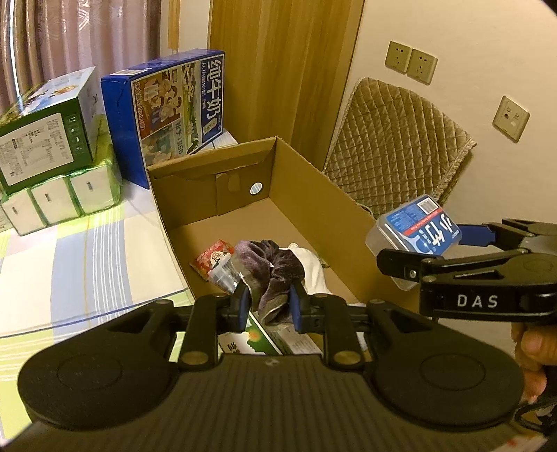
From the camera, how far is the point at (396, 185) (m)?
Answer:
0.703 m
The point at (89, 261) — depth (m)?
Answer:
0.347 m
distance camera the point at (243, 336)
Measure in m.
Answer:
0.269 m
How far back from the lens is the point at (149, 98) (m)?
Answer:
0.382 m
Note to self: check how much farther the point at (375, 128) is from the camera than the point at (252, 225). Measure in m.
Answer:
0.274 m
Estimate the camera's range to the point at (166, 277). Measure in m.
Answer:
0.355 m
